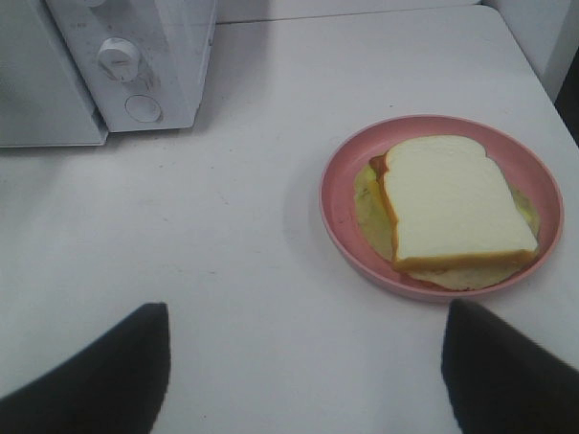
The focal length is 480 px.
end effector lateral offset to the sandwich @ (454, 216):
12.3 cm to the right
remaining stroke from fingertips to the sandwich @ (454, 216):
25.3 cm
